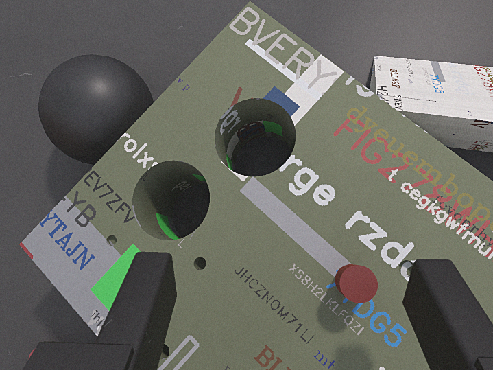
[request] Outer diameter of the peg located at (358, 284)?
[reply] ~1.4cm
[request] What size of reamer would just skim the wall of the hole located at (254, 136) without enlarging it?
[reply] ~4.1cm
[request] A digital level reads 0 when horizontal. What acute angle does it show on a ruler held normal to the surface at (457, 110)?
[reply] ~51 deg
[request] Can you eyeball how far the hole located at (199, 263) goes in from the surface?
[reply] ~0.8cm
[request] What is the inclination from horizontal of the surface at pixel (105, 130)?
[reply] ~50 deg
